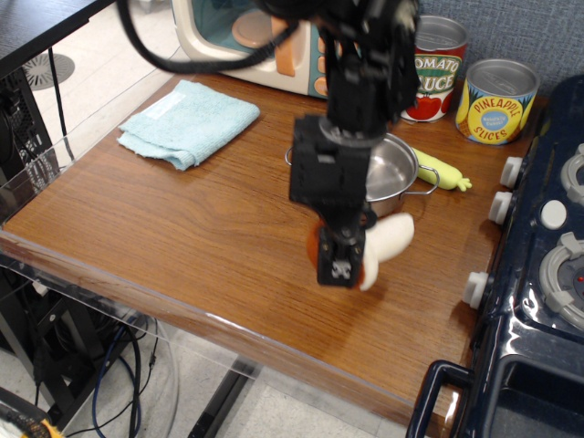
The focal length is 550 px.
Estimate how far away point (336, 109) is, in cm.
31.3
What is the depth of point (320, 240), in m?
0.34
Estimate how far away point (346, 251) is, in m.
0.32
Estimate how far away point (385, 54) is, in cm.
32.1
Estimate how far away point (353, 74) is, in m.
0.30
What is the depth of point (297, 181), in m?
0.33
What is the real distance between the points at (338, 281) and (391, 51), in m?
0.16
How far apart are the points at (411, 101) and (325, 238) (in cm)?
9.5
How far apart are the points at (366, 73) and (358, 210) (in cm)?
8.1
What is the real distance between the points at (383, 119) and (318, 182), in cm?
5.2
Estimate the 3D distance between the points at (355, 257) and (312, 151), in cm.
7.3
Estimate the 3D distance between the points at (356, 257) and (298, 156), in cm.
7.4
